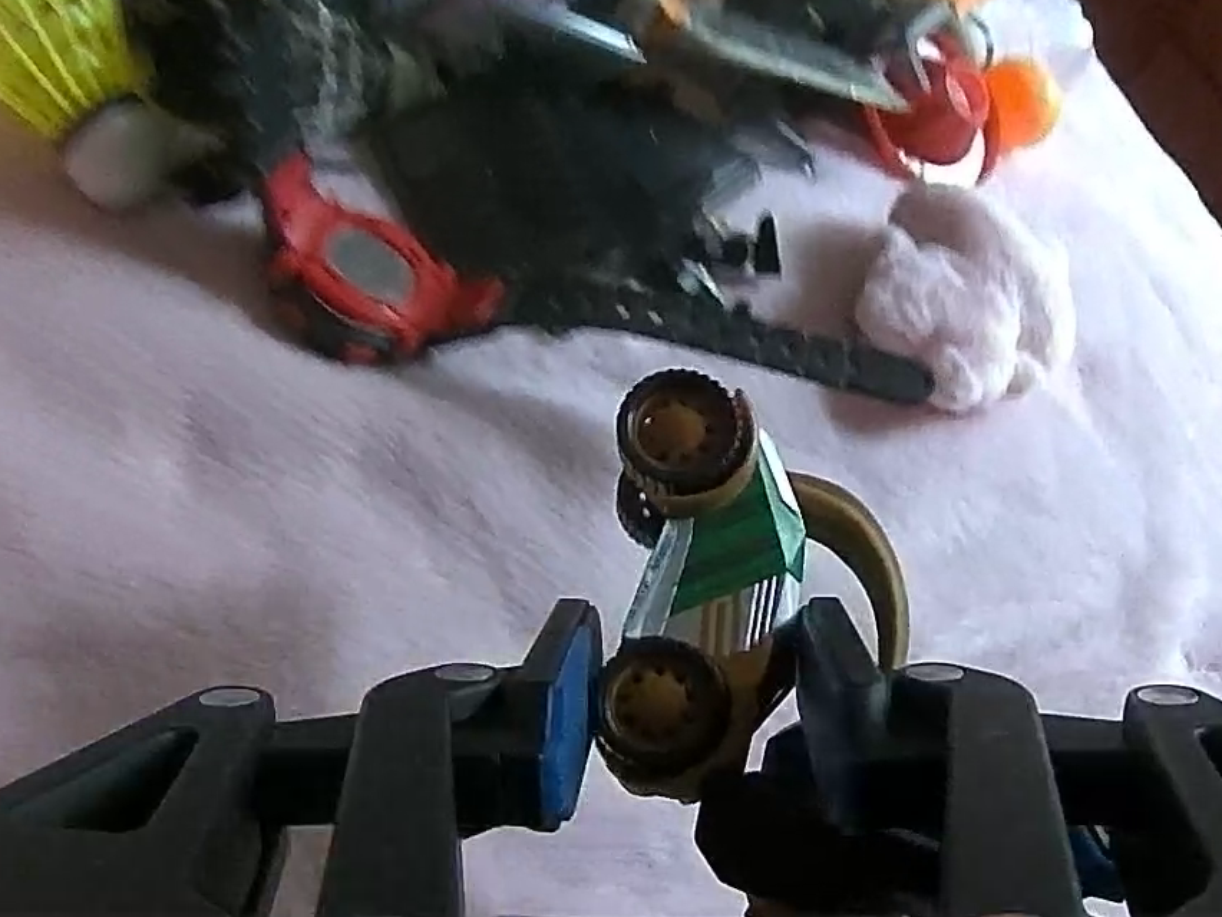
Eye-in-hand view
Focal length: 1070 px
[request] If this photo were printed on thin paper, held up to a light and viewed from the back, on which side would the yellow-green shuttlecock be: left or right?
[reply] Right.
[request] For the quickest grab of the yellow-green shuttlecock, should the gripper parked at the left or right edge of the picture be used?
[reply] Left.
